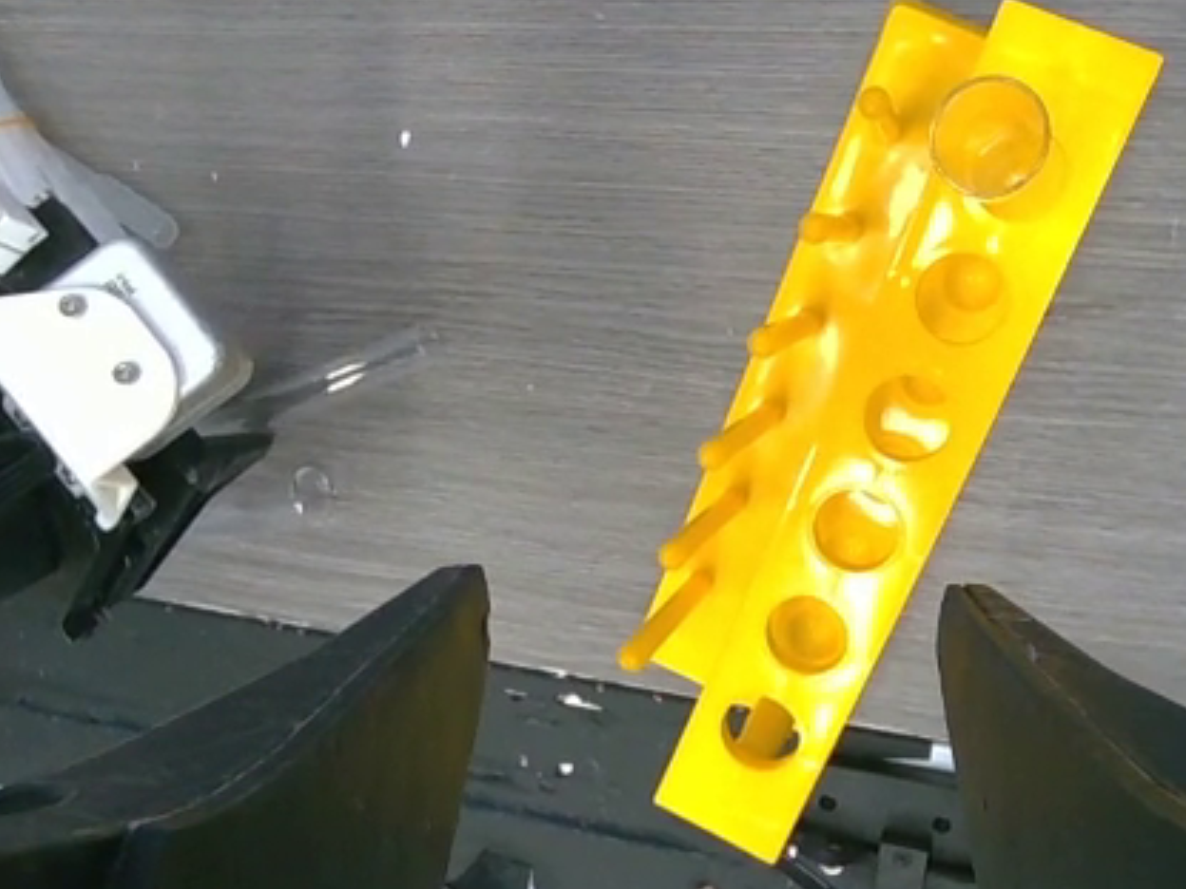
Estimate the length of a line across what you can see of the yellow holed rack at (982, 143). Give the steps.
True size ~ 22.5 cm
Opposite edges: (666, 807), (1039, 10)
Apparent size = sqrt((1039 - 666)**2 + (807 - 10)**2) = 880 px
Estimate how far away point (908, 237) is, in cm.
26.6
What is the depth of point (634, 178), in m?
0.372
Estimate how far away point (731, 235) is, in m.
0.368
